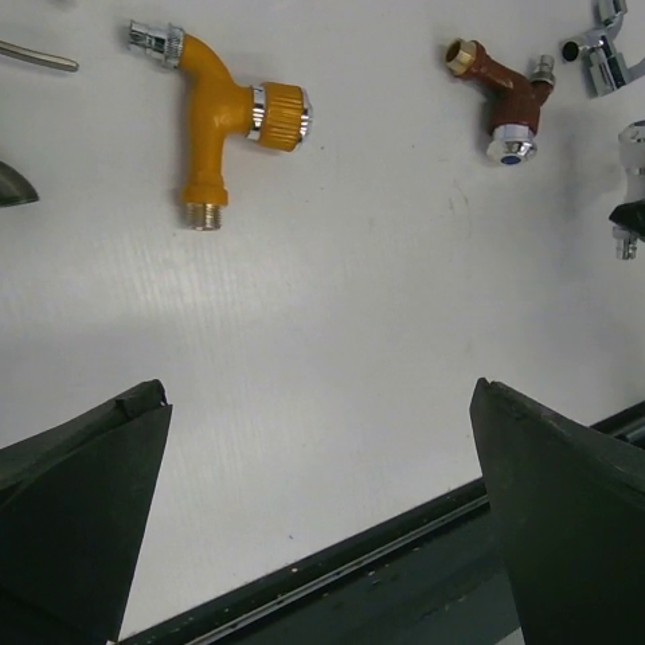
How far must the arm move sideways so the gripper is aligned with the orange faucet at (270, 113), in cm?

3.0 centimeters left

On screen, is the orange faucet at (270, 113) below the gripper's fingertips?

no

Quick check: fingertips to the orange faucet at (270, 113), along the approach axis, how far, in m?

0.205 meters

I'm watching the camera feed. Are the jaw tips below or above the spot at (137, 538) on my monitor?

above

